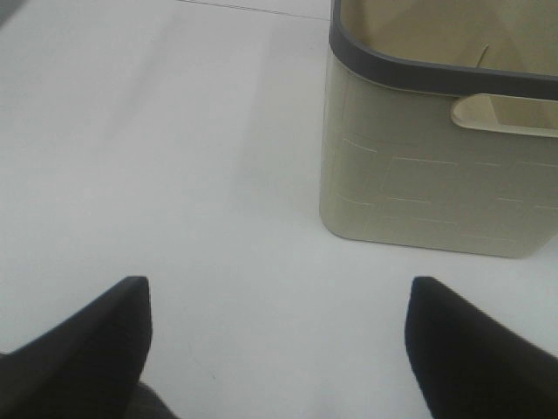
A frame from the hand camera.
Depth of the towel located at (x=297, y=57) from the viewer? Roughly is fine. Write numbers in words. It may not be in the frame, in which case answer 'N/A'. N/A
Check whether the camera can see a beige basket. Answer yes or no. yes
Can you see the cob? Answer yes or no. no
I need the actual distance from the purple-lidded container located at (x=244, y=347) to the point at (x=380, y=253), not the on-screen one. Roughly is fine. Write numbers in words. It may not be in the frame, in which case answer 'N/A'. N/A
